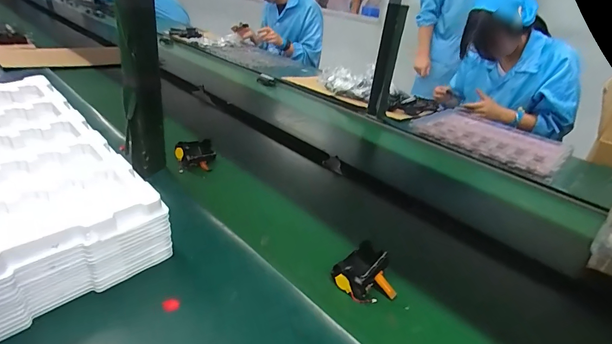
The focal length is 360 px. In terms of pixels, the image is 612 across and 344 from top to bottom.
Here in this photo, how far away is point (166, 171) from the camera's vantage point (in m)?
0.621

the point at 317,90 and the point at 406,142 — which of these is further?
the point at 317,90

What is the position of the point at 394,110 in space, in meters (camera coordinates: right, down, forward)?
(0.275, -0.191, 1.115)

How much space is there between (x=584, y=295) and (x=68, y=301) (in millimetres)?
673

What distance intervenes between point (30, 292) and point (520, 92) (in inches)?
53.59

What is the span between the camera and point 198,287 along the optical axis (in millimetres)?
428

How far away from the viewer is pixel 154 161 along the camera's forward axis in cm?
61.2

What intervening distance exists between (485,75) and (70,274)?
1.360 m

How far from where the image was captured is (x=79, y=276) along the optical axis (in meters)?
0.396

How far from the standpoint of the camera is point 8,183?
45.6 centimetres

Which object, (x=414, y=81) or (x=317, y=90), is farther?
(x=414, y=81)

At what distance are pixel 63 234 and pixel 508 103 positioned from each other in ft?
4.330

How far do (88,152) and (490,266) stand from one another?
0.646 m

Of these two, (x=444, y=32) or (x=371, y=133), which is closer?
(x=371, y=133)

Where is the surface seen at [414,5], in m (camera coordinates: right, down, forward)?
(0.510, -0.780, 1.686)

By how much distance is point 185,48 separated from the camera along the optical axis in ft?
6.103

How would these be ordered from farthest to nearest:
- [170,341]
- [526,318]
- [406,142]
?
1. [406,142]
2. [526,318]
3. [170,341]

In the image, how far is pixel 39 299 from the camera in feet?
1.224

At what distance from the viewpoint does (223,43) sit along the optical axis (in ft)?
5.784

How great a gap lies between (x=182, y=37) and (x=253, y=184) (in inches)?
58.12

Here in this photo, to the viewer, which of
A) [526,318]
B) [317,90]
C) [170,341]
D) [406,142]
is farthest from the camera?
[317,90]

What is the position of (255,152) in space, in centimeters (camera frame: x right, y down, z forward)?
(-11.4, -4.4, 80.5)

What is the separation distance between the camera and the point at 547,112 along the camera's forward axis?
1166 millimetres
